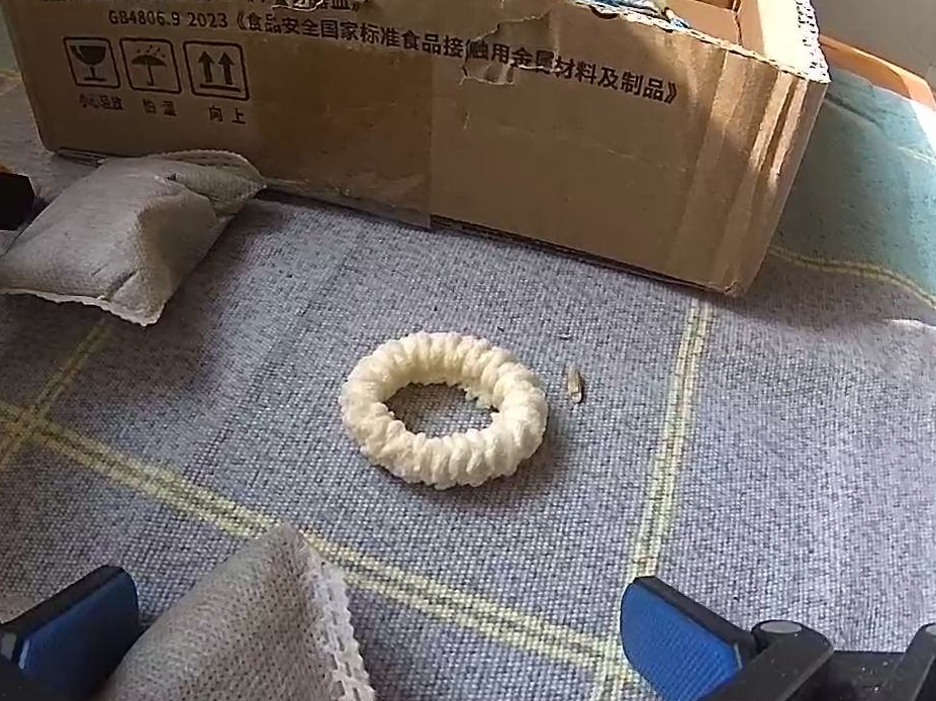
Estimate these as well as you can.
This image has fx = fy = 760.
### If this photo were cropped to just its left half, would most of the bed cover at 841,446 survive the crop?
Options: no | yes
no

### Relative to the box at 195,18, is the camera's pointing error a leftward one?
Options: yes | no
no

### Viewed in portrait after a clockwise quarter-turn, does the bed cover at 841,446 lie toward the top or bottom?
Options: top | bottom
bottom

